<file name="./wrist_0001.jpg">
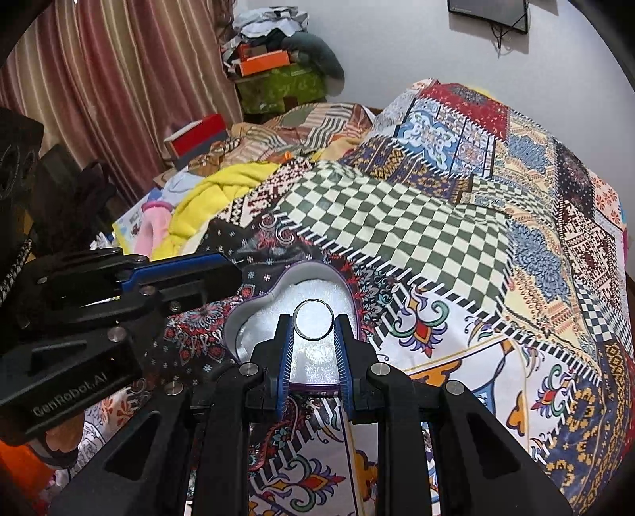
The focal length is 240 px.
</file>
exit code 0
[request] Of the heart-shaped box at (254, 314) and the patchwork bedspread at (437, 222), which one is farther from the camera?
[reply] It would be the patchwork bedspread.
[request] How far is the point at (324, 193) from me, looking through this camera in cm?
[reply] I'd say 26.8 centimetres.
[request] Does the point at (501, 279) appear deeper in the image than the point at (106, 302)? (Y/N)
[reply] Y.
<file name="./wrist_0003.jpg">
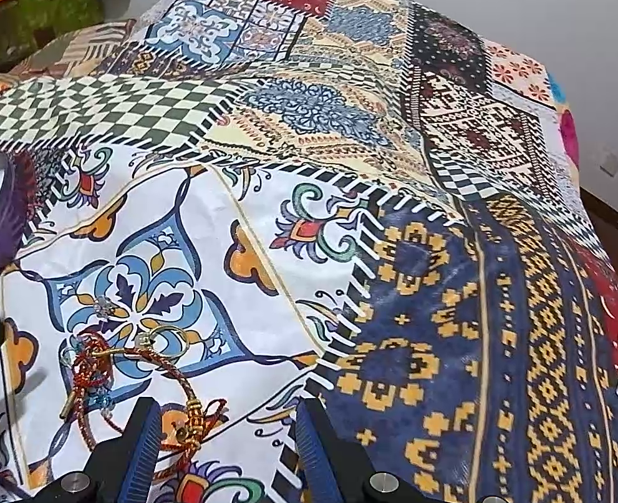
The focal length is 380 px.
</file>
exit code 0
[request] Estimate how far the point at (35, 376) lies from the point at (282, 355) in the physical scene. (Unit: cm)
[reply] roughly 11.8 centimetres
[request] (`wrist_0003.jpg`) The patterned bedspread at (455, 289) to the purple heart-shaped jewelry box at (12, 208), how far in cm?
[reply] Best guess: 25.3 centimetres.
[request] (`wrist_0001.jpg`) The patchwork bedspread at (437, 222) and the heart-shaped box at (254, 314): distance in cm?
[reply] I get 18.9 centimetres.
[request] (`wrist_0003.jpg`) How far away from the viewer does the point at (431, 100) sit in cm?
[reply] The depth is 51.1 centimetres.
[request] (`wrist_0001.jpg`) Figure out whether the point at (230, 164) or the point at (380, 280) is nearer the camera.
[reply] The point at (380, 280) sits closer.
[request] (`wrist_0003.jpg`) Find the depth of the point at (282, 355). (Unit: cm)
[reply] That's 16.9 centimetres.
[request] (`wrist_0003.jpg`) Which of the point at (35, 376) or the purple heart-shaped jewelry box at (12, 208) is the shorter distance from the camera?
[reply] I'd say the point at (35, 376).
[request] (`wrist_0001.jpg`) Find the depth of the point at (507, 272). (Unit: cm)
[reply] 17.0 centimetres.
